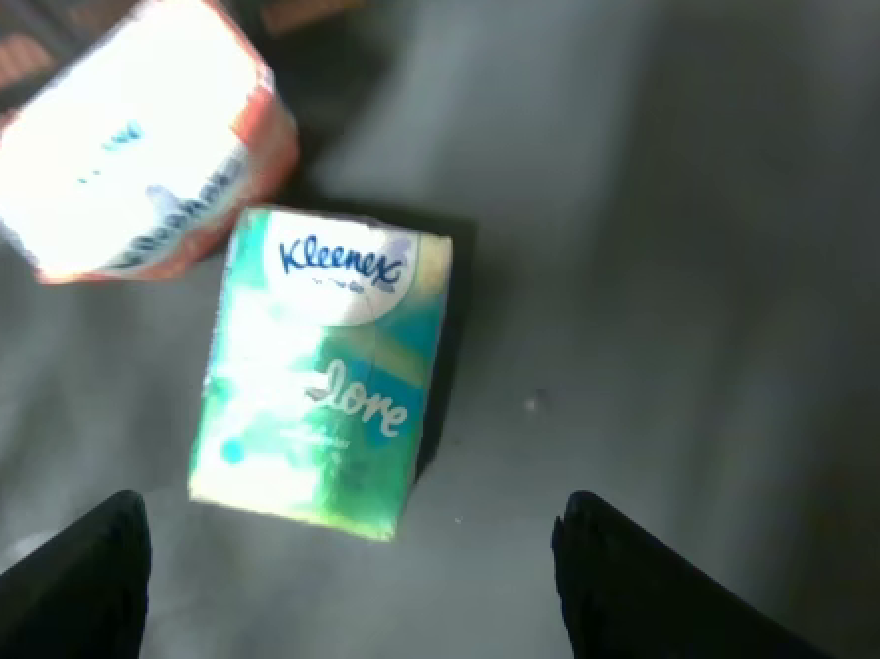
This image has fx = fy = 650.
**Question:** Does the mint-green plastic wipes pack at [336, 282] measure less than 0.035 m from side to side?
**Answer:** No.

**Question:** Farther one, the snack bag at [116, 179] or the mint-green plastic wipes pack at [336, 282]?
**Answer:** The mint-green plastic wipes pack.

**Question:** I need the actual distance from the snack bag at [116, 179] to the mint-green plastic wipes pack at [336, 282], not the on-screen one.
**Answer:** 5.6 cm.

